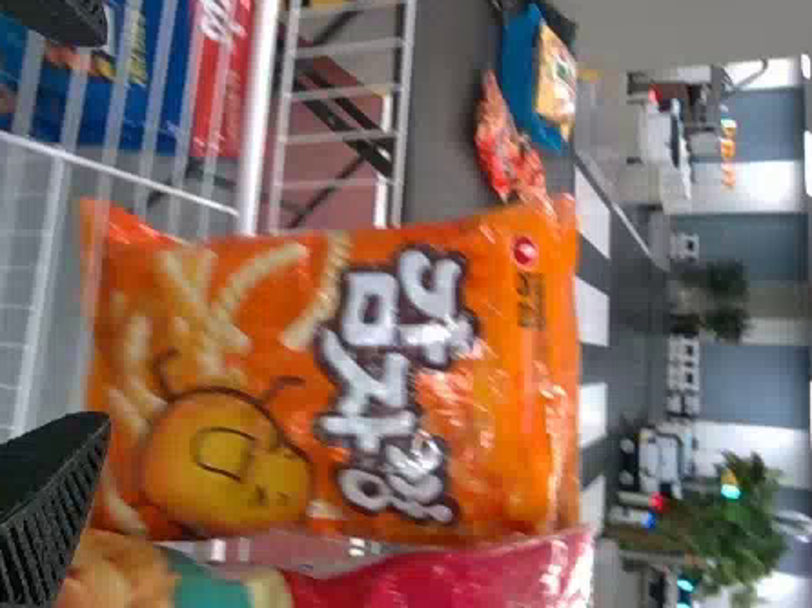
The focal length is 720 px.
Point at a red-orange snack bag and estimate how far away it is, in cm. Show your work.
Location: (368, 383)
Opposite edges: (90, 374), (577, 368)
Apparent span = √((577 - 90)² + (374 - 368)²) = 487 px
True span ≈ 21.0 cm
Distance from the camera = focal length × true span / apparent span = 720 × 21.0 / 487 = 31.0 cm
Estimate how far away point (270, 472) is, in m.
0.29
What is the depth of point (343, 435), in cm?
29.2
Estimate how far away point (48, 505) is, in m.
0.12
